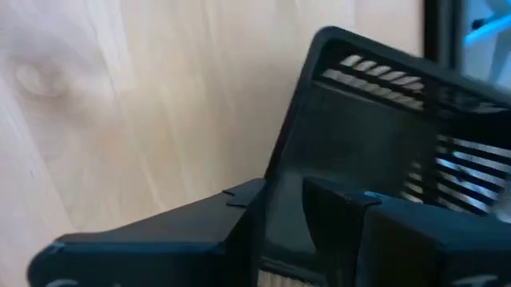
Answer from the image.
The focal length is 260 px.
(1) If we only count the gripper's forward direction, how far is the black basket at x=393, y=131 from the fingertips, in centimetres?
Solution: about 10.1 centimetres
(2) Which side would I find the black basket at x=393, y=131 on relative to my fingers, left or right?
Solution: right
